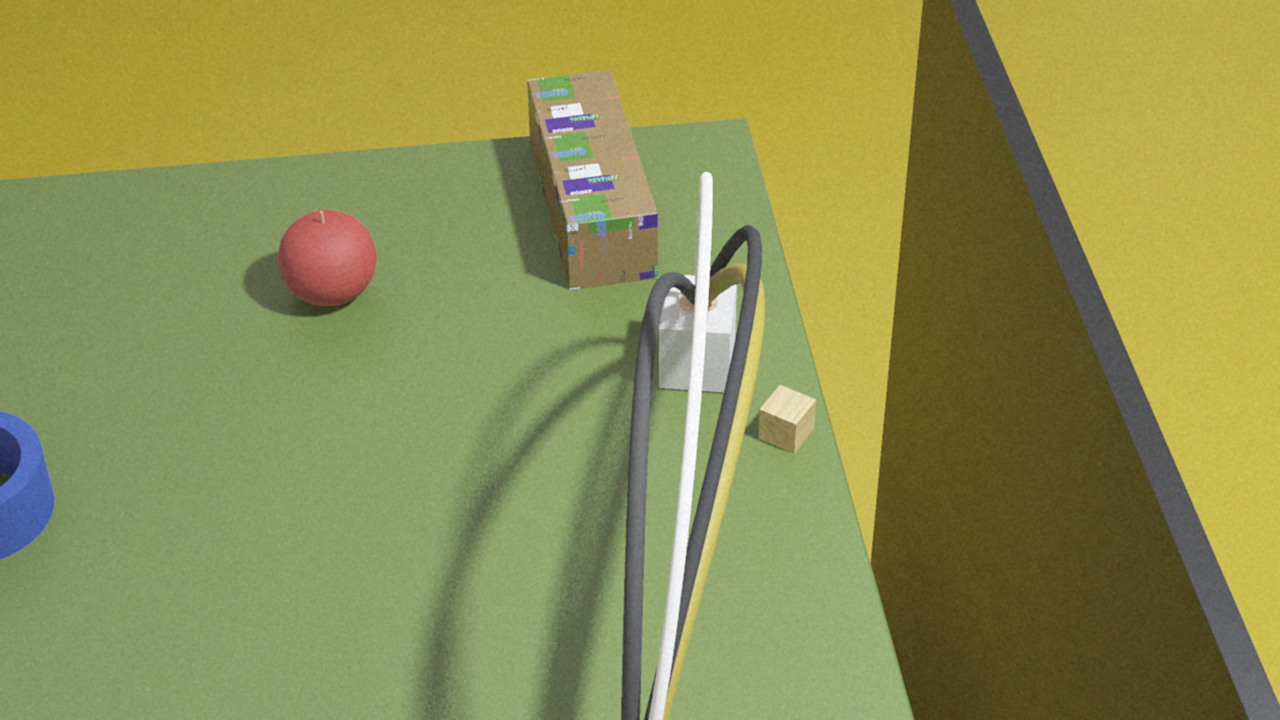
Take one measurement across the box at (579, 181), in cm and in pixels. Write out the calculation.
Physical size ~ 8.2 cm
Edge pixels: (543, 192), (641, 165)
Size in pixels = sqrt((641 - 543)**2 + (192 - 165)**2) = 102 px
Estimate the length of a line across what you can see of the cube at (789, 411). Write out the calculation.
Physical size ~ 4.0 cm
Edge pixels: (776, 445), (797, 393)
Size in pixels = sqrt((797 - 776)**2 + (445 - 393)**2) = 56 px
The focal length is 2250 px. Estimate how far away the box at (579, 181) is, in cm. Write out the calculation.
Distance = focal length * physical size / size in pixels = 2250 * 8.2 / 102 = 180.9 cm
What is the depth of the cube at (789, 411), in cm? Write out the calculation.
Distance = focal length * physical size / size in pixels = 2250 * 4.0 / 56 = 160.7 cm
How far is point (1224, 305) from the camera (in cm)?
277.6
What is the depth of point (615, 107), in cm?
178.2
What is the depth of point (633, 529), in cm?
123.4
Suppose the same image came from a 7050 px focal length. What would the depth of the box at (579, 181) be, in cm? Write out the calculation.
Distance = focal length * physical size / size in pixels = 7050 * 8.2 / 102 = 566.8 cm
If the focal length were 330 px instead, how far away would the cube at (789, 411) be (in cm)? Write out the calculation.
Distance = focal length * physical size / size in pixels = 330 * 4.0 / 56 = 23.6 cm
